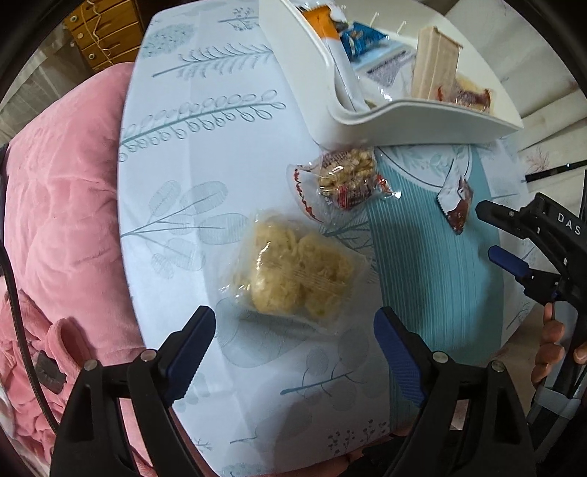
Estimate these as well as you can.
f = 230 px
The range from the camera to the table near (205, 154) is 16.9 cm.
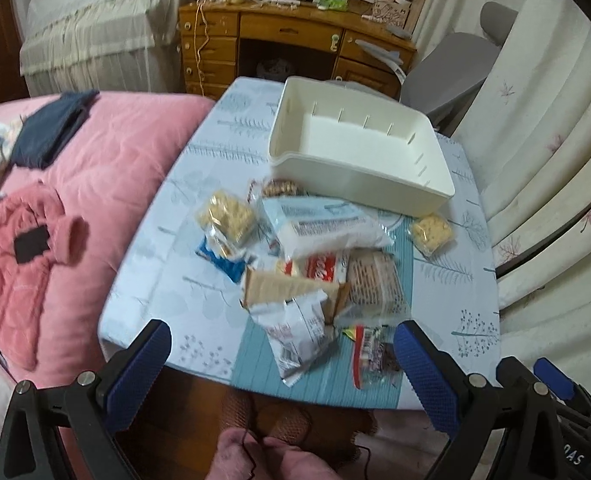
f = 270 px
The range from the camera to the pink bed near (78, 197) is 50.9 cm.
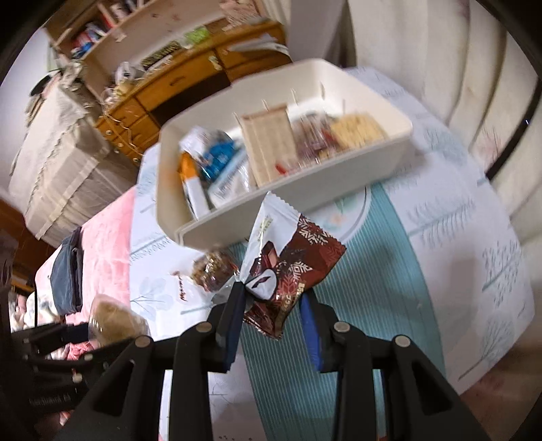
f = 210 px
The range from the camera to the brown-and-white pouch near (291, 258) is 10.5 cm.
